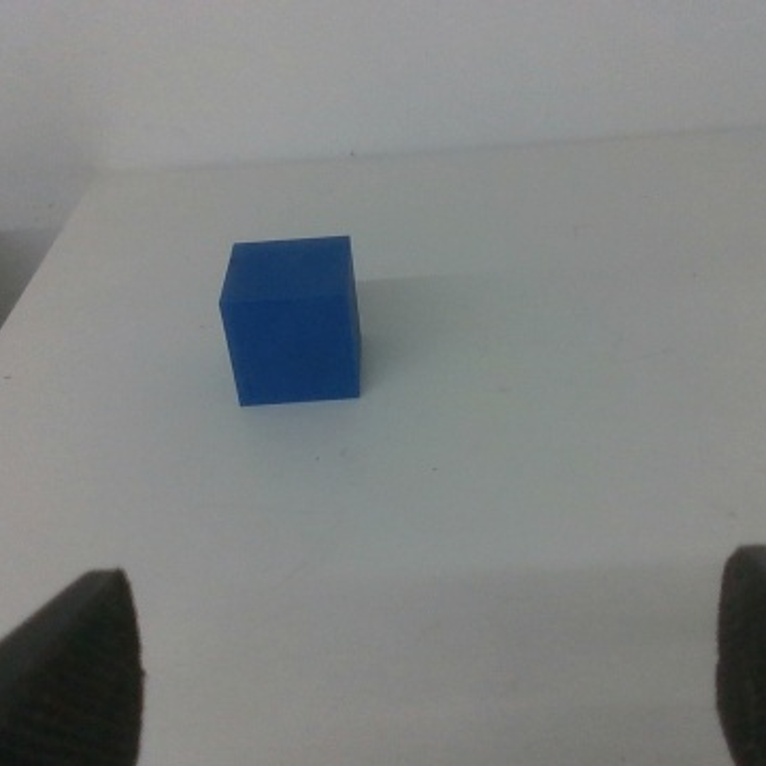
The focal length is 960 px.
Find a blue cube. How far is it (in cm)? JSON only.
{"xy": [288, 296], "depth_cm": 36.9}
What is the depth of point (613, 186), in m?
0.56
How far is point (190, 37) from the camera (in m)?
0.57
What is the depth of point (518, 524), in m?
0.33
